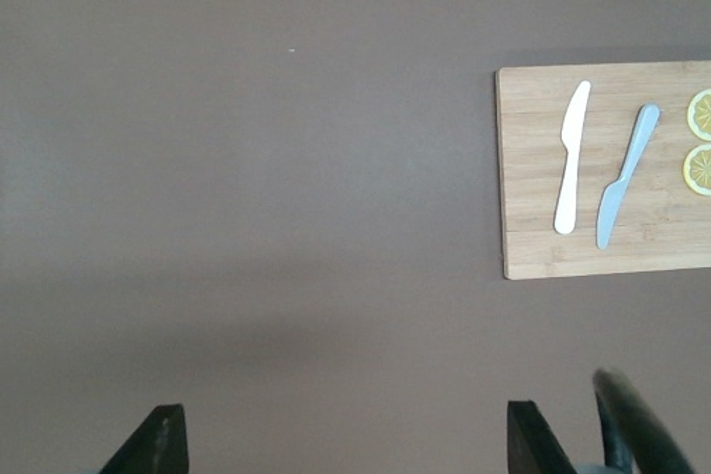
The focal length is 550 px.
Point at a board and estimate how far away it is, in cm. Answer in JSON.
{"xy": [639, 168], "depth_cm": 62.1}
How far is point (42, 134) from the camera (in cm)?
59.3
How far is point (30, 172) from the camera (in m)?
0.593
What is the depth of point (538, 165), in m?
0.614
